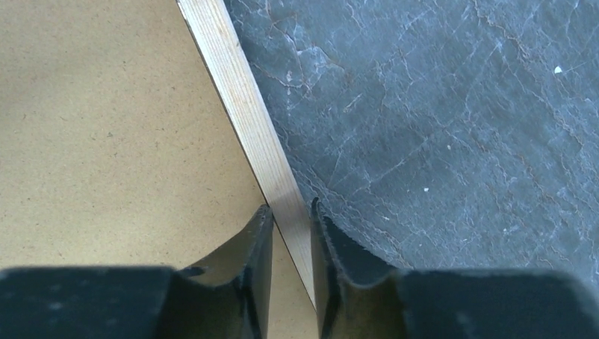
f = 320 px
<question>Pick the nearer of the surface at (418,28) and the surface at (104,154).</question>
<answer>The surface at (104,154)</answer>
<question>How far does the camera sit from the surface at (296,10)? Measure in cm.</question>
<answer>14.4 cm</answer>
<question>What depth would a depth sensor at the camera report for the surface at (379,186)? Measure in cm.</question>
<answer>17.3 cm</answer>
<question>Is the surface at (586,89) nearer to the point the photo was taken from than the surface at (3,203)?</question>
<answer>Nope</answer>
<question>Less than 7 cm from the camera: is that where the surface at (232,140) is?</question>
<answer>Nope</answer>
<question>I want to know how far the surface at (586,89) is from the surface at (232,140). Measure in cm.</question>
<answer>19.9 cm</answer>
